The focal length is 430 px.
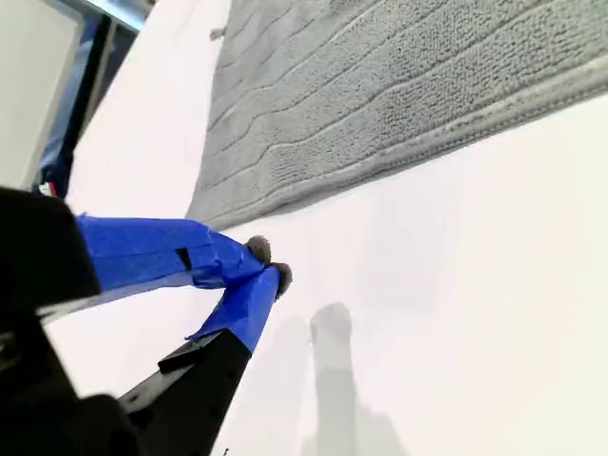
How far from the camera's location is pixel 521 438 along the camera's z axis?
101mm

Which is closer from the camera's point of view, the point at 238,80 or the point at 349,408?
the point at 349,408

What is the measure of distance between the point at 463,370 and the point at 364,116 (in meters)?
0.101

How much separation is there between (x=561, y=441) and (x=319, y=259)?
97 mm

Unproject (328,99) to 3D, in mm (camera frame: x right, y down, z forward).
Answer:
(9, -57, 192)

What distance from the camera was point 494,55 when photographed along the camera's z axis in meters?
0.135

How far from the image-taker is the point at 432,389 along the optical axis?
0.395 ft

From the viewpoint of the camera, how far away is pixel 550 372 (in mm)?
101

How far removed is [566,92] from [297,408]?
131 mm

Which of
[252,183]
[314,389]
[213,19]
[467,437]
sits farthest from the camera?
[213,19]

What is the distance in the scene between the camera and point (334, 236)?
6.54 inches

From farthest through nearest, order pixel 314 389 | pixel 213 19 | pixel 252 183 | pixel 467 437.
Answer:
pixel 213 19 → pixel 252 183 → pixel 314 389 → pixel 467 437

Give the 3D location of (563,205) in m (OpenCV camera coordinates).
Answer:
(0.065, -0.005, 0.109)

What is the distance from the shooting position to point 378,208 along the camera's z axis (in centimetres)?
15.4

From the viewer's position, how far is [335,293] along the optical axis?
15.7cm

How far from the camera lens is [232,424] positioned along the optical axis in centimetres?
18.1

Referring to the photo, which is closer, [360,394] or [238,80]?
[360,394]

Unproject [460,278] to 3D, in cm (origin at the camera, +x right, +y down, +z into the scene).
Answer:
(4.4, 1.5, 12.4)

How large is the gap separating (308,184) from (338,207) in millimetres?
22

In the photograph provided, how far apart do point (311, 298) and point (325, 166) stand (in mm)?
55

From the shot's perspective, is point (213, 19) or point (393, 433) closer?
point (393, 433)

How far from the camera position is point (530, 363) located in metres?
0.104

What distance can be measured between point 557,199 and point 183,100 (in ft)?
1.030
